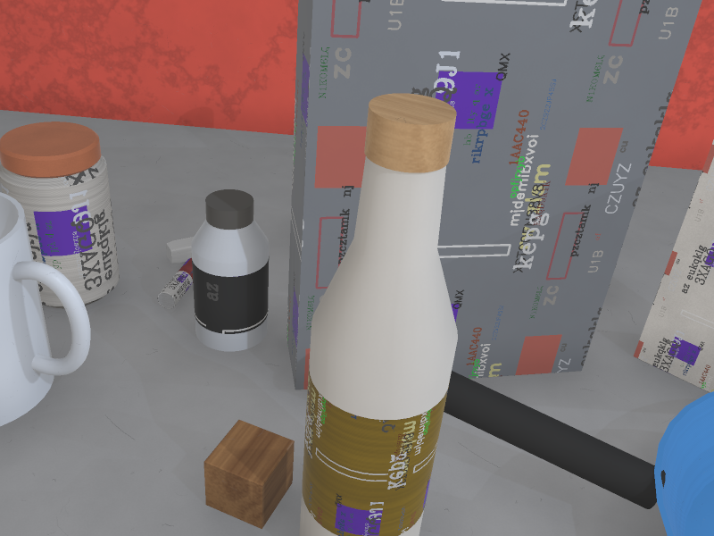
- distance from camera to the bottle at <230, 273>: 17.8 inches
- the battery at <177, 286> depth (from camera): 20.5 inches
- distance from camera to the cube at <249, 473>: 14.0 inches
